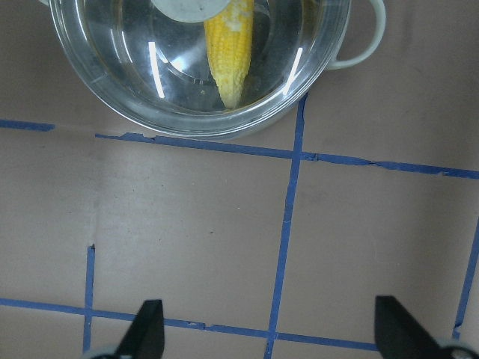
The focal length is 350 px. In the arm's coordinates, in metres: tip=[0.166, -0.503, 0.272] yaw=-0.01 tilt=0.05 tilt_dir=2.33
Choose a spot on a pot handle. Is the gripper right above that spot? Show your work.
Pot handle: at (334, 63)
Where the gripper would land: (259, 209)
Error right in the picture ≈ 0.064 m
Error up in the picture ≈ 0.144 m
Picture right, in the arm's axes = (cos(yaw), sin(yaw)) = (cos(-0.01), sin(-0.01)) = (1.000, -0.010)
Picture up, in the arm's axes = (-sin(yaw), cos(yaw)) = (0.010, 1.000)
Move = error right × picture right + error up × picture up = 0.064 × (1.000, -0.010) + 0.144 × (0.010, 1.000) = (0.065, 0.143) m
Goal = tip + move = (0.166, -0.503) + (0.065, 0.143) = (0.231, -0.360) m
Distance to move = √(0.065² + 0.143²) = 0.157 m
Lined up (within 0.02 m)? 0.157 ≥ 0.02, so no
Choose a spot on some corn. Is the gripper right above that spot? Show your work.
Corn: at (228, 31)
Where the gripper would land: (259, 209)
Error right in the picture ≈ -0.027 m
Error up in the picture ≈ 0.181 m
Picture right, in the arm's axes = (cos(yaw), sin(yaw)) = (cos(-0.01), sin(-0.01)) = (1.000, -0.010)
Picture up, in the arm's axes = (-sin(yaw), cos(yaw)) = (0.010, 1.000)
Move = error right × picture right + error up × picture up = -0.027 × (1.000, -0.010) + 0.181 × (0.010, 1.000) = (-0.025, 0.181) m
Goal = tip + move = (0.166, -0.503) + (-0.025, 0.181) = (0.141, -0.322) m
Distance to move = √((-0.025)² + 0.181²) = 0.183 m
Lined up (within 0.02 m)? 0.183 ≥ 0.02, so no
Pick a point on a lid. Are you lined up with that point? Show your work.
Lid: at (220, 75)
Where the gripper would land: (259, 209)
Error right in the picture ≈ -0.036 m
Error up in the picture ≈ 0.145 m
Picture right, in the arm's axes = (cos(yaw), sin(yaw)) = (cos(-0.01), sin(-0.01)) = (1.000, -0.010)
Picture up, in the arm's axes = (-sin(yaw), cos(yaw)) = (0.010, 1.000)
Move = error right × picture right + error up × picture up = -0.036 × (1.000, -0.010) + 0.145 × (0.010, 1.000) = (-0.035, 0.145) m
Goal = tip + move = (0.166, -0.503) + (-0.035, 0.145) = (0.131, -0.358) m
Distance to move = √((-0.035)² + 0.145²) = 0.149 m
Lined up (within 0.02 m)? 0.149 ≥ 0.02, so no
